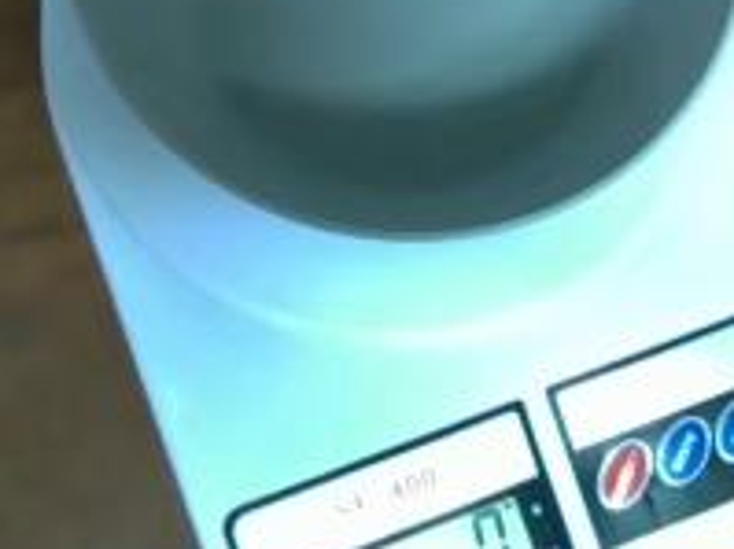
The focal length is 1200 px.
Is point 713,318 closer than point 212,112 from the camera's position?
No

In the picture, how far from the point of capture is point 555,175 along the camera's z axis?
0.213 metres

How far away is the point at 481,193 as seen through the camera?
0.223 m

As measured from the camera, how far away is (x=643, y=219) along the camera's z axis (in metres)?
0.256

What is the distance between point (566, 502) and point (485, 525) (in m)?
0.018

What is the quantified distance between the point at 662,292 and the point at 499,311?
0.037 m

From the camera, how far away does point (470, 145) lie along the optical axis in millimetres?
243

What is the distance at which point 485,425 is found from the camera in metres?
0.256

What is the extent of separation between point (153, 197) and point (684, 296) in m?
0.115

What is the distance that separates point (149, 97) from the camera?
0.207 m

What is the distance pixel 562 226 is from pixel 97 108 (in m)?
0.096

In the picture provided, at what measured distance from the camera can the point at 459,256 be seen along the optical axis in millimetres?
243

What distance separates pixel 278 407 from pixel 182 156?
7.5 cm

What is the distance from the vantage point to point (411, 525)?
0.256 meters

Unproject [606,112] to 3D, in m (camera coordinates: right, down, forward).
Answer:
(0.046, -0.031, 0.224)

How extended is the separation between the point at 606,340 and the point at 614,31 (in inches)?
2.63

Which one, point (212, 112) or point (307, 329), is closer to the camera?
point (212, 112)

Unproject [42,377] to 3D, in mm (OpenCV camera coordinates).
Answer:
(-71, 23, 278)

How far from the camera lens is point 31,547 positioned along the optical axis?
27.4 cm

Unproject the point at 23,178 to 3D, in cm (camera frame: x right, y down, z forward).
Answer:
(-7.7, -2.2, 28.3)
